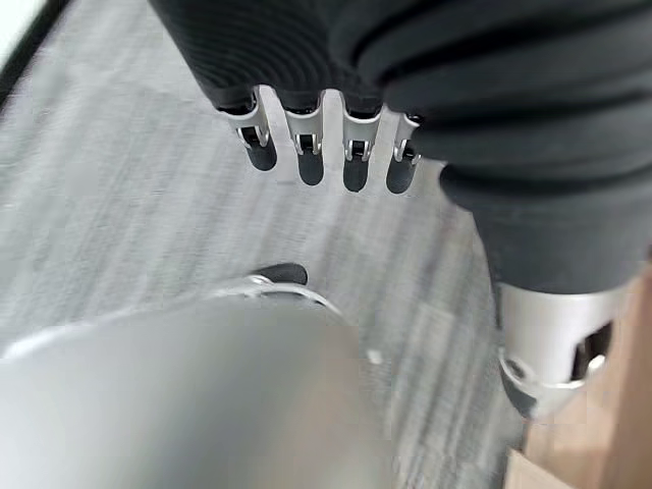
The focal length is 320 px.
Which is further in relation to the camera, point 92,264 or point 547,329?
point 92,264

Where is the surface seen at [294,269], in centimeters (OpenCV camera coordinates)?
(-7.5, 1.5, 62.9)

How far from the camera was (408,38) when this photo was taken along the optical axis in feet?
0.166

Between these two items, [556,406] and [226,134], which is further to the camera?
[226,134]

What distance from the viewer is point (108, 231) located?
2.023 ft

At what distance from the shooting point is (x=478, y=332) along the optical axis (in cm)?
65.4

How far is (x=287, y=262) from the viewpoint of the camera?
63.8 cm

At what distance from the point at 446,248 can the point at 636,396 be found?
43.9 centimetres

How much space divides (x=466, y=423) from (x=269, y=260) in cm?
49.7

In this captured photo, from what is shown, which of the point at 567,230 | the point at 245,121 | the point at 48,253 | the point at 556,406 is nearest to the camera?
the point at 567,230

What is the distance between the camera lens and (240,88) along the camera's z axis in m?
0.100

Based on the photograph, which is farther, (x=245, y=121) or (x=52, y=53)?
(x=52, y=53)

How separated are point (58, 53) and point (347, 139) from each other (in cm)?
84.3

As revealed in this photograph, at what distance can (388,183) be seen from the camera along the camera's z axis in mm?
181

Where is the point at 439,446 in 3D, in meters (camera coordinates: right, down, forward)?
(0.202, 0.351, 0.608)

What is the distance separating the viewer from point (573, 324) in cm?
6.1

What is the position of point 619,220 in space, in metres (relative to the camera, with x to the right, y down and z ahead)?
(0.043, -0.006, 0.048)

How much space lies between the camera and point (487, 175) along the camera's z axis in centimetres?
5.7

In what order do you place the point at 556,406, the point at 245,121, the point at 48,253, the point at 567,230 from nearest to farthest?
1. the point at 567,230
2. the point at 556,406
3. the point at 245,121
4. the point at 48,253

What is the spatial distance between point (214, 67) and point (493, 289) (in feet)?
0.286

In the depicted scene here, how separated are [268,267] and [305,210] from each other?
0.141 meters

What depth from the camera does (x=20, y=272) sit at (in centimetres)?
59.0

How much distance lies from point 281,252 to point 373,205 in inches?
8.59
